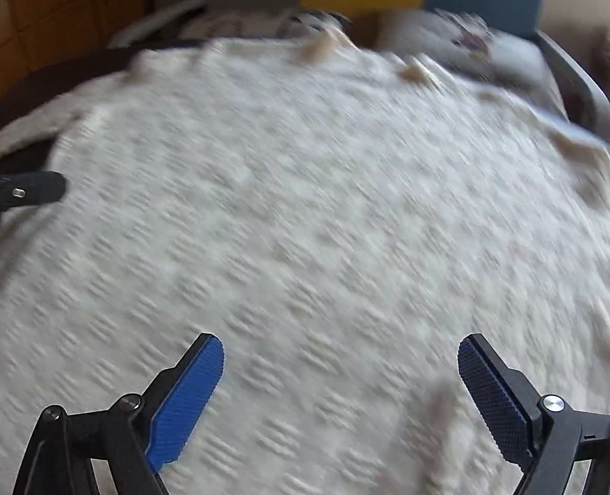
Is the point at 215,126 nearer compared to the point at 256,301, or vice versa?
the point at 256,301

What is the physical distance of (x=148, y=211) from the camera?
0.17 m

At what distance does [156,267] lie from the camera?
0.15 meters

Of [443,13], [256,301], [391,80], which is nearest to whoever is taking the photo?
[256,301]

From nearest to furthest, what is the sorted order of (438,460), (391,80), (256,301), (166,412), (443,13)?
(166,412) → (438,460) → (256,301) → (391,80) → (443,13)

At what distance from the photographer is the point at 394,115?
221mm

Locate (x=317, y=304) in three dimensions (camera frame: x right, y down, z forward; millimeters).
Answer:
(5, 25, 137)

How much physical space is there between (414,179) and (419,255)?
0.182 feet

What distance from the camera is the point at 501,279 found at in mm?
140

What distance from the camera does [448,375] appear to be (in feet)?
0.38

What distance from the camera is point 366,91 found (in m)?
0.24

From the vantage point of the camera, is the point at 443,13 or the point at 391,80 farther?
the point at 443,13

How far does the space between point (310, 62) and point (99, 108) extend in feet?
0.70

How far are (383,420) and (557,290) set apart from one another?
12.2 centimetres

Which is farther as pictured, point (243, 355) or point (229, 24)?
point (229, 24)

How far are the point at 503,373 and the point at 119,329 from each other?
0.521ft

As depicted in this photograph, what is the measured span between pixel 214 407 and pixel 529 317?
15.3 cm

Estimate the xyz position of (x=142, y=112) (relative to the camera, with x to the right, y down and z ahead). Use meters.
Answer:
(-0.149, -0.120, 0.237)

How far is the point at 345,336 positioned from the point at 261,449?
2.33 inches

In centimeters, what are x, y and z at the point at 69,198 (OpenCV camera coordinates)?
(-17.6, -3.6, 18.3)

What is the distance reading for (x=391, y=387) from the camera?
0.12m

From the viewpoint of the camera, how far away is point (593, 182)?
0.18 metres

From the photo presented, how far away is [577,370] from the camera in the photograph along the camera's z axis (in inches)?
4.18
